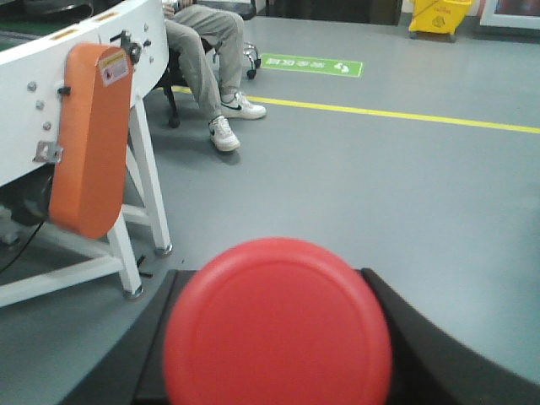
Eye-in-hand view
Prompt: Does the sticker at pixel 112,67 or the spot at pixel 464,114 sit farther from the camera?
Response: spot at pixel 464,114

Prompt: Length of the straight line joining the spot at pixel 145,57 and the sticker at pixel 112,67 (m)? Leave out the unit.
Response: 0.29

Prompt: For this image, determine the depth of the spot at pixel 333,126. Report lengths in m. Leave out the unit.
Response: 2.30

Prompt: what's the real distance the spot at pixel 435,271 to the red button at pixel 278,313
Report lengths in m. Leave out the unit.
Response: 1.52

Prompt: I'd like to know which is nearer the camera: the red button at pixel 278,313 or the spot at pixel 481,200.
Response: red button at pixel 278,313

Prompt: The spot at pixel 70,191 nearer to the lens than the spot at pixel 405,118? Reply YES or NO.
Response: YES

